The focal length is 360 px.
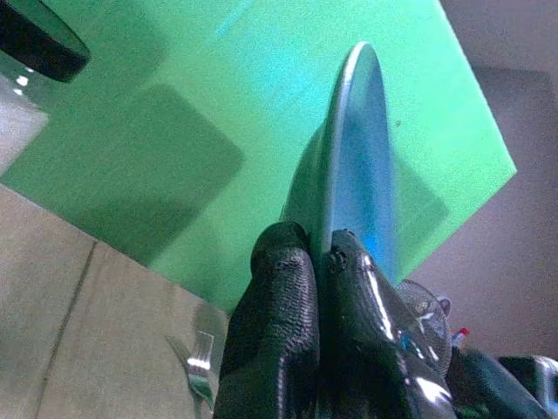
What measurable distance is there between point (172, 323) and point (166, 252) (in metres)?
0.087

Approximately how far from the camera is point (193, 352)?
0.392 metres

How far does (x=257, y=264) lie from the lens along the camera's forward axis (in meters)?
0.077

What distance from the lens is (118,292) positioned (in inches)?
14.57

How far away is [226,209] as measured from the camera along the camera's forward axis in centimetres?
44.3

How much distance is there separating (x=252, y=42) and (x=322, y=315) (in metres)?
0.349

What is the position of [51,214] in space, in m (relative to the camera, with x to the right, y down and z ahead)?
(-0.242, 0.006, 0.372)

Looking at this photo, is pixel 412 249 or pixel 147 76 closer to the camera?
pixel 147 76

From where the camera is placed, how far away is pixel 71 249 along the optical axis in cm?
36.2

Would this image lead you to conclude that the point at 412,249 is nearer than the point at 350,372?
No

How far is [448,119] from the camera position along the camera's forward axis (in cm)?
50.5

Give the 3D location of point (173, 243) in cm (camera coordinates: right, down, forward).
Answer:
(-13.5, 4.2, 43.9)

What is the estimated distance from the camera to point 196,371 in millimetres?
368

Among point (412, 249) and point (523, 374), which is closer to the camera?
point (523, 374)

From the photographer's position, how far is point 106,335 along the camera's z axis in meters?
0.313

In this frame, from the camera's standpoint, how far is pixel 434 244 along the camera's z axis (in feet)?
2.087

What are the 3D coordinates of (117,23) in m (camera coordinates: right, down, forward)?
(-0.147, -0.165, 0.315)

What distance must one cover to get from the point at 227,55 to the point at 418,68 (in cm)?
24.2

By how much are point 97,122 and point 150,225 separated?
5.08 inches

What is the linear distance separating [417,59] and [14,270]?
1.561 ft

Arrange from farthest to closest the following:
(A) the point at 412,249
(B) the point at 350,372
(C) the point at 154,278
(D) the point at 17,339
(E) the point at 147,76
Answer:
1. (A) the point at 412,249
2. (C) the point at 154,278
3. (E) the point at 147,76
4. (D) the point at 17,339
5. (B) the point at 350,372

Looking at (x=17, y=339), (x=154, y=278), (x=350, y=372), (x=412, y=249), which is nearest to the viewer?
(x=350, y=372)

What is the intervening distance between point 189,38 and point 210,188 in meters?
0.162
